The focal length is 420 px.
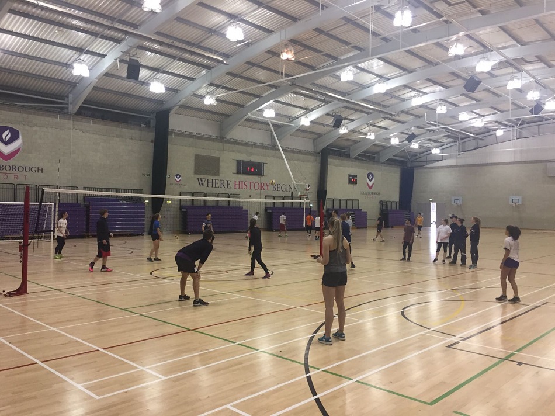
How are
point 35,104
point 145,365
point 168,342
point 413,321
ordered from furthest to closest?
point 35,104 → point 413,321 → point 168,342 → point 145,365

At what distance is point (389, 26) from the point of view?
19.8 m

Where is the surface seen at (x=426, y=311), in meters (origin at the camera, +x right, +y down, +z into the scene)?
(2.84, 1.96, 8.03)

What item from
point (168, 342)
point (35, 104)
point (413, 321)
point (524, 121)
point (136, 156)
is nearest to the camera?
point (168, 342)

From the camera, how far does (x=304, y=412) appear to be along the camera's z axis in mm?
3945

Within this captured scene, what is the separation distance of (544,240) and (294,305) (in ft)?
82.1

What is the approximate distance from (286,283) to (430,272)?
491 cm

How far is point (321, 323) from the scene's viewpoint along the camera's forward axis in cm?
711

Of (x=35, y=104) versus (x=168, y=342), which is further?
(x=35, y=104)

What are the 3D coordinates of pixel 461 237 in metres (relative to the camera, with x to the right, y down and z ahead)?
(6.39, 1.02, 14.62)

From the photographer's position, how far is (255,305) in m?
8.45

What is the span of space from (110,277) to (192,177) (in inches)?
715

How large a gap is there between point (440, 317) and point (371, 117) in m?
26.4

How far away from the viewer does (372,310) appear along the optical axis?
8.06 meters

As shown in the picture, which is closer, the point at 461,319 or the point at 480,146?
the point at 461,319

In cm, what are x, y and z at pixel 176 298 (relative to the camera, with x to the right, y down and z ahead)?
(-215, 193, 895)

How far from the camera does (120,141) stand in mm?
25922

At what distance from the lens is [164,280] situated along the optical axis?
11.1m

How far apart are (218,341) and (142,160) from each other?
2288 cm

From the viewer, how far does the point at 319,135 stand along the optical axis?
122 ft

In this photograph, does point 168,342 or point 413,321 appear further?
point 413,321

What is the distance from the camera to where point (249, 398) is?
167 inches

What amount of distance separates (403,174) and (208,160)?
25.4m
